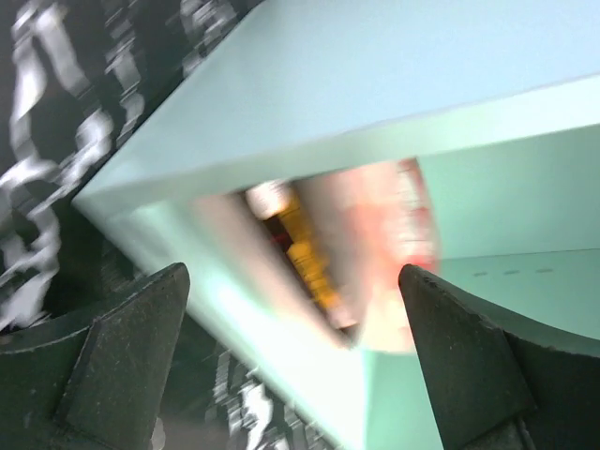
Is point (87, 324) less than 0.05 meters from the camera?
Answer: Nope.
How far into the scene is point (444, 190), counting from the camera, in m? Roughly is fine.
Answer: 0.38 meters.
Going by depth from the camera, is point (113, 142) the nearer one relative to point (174, 337)?
Answer: Nope.
Depth ordering question: point (579, 74) in front of point (22, 45) relative to the camera?
Answer: Yep.
camera to point (446, 73) distance pls
(Unit: m) Roughly is fine.
Answer: 0.10 meters.
How much distance lies between point (113, 142) and point (87, 324), point to point, in m? Roughly is fine.
Answer: 0.11 meters.
Say how far point (446, 73) is from point (579, 74). (Unit: m) Roughly is fine.
Answer: 0.03 meters.
